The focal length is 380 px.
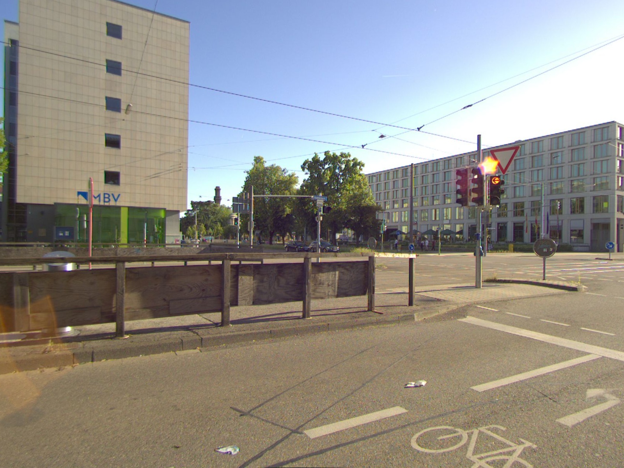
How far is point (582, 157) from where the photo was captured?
2943 inches

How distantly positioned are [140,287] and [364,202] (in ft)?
181

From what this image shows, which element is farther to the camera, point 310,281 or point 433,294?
point 433,294

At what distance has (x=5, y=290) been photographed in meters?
4.41

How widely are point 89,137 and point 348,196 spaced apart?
118ft

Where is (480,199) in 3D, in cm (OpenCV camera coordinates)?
(476, -93, 1099)

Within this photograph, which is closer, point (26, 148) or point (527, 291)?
point (527, 291)

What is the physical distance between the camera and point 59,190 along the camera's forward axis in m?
33.2

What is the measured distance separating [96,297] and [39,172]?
34.9 m

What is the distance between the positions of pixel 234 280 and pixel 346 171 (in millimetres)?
62945

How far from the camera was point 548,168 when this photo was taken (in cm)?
8040

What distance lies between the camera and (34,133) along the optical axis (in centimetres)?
3230

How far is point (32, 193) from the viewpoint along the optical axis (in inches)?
1269

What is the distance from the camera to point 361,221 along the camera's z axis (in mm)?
60567

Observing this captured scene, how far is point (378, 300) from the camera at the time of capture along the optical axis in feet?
26.9

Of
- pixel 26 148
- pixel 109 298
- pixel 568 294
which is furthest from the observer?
pixel 26 148

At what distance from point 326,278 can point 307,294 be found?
1.54ft

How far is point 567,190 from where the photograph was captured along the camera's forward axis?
76806 mm

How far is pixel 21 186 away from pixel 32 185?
752 millimetres

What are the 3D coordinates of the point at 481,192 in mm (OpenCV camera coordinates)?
(5138, -1202, 11739)

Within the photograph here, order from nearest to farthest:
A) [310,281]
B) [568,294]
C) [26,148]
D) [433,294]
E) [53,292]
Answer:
[53,292] → [310,281] → [433,294] → [568,294] → [26,148]

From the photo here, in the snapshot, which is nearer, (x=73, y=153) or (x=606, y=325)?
(x=606, y=325)

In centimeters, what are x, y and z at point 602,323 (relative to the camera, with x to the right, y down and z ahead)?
(523, 155, 702)
